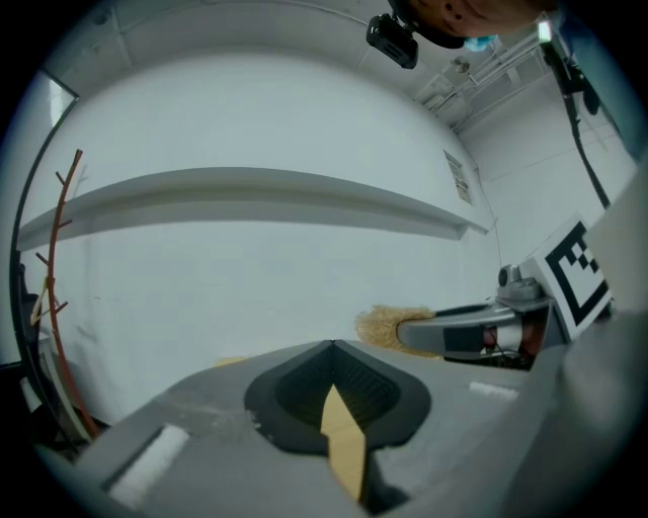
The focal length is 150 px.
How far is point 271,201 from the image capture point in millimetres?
640

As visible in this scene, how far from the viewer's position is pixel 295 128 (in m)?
0.548

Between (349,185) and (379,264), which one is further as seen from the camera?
(379,264)

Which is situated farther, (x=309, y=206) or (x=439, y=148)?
(x=439, y=148)

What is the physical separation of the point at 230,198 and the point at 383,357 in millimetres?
748

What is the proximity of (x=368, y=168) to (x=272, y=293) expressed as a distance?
2.355 ft

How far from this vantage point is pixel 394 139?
2.518 feet

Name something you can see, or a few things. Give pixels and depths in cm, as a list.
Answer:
- scrubber [383, 327]: 15.7 cm

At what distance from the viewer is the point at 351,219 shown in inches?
30.22

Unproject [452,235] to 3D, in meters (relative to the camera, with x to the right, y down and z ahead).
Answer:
(1.116, -0.232, 1.115)

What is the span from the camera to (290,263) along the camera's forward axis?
642 mm

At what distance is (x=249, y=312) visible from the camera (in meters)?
0.565

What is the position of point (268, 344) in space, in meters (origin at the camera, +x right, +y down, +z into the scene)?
(-0.236, 0.348, 0.571)

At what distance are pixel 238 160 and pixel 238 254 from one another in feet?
1.195

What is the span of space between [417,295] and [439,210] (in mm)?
602

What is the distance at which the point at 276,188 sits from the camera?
2.074 ft

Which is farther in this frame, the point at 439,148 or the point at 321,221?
the point at 439,148

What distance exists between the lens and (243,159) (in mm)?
464
